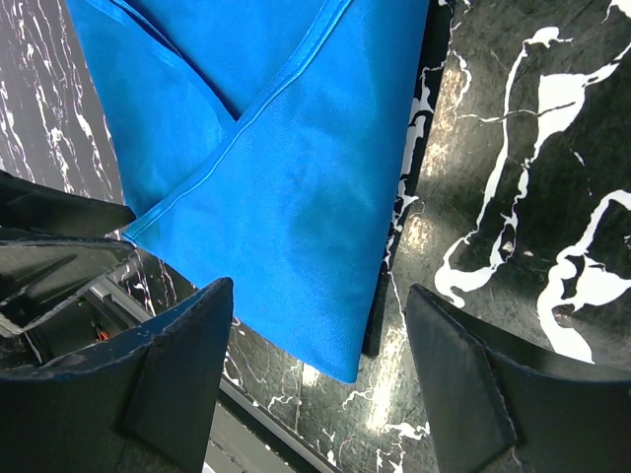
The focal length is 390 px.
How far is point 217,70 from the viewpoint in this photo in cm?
20.8

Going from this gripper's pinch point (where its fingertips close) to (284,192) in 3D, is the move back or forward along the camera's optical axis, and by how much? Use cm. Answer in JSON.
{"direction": "forward", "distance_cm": 3.1}

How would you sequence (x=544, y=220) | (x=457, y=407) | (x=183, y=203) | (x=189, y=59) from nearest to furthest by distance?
(x=457, y=407) < (x=544, y=220) < (x=189, y=59) < (x=183, y=203)

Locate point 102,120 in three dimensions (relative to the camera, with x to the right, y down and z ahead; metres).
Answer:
(-0.180, -0.100, 0.317)

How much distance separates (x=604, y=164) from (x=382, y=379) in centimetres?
14.6

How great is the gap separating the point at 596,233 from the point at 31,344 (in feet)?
1.710

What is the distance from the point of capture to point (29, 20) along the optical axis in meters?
0.342

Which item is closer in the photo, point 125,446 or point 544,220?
point 125,446

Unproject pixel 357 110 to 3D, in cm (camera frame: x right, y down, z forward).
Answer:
(1.4, -4.9, 14.6)

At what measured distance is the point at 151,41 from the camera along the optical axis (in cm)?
22.2

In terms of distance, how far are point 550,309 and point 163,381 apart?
0.132m

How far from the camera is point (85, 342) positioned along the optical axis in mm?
474

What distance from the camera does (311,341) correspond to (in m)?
0.199

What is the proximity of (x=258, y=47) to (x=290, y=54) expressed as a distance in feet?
0.069

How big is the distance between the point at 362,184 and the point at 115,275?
36.2 centimetres

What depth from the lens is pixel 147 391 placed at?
3.12 inches

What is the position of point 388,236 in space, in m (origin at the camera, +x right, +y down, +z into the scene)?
(0.031, -0.002, 0.175)

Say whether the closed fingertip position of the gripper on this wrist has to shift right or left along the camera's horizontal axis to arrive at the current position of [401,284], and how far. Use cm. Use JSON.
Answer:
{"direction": "right", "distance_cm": 4.0}

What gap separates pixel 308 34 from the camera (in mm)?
150

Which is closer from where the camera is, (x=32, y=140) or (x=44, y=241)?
(x=44, y=241)

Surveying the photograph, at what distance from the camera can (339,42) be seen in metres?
0.139

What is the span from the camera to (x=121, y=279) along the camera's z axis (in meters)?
0.413

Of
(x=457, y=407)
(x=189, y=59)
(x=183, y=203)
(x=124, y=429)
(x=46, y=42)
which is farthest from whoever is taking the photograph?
(x=46, y=42)

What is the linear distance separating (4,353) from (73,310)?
0.082 m

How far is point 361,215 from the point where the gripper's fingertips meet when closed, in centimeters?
3.8

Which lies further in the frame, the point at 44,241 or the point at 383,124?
the point at 44,241

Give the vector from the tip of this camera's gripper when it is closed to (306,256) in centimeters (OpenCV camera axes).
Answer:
(-0.5, -1.2, 3.3)
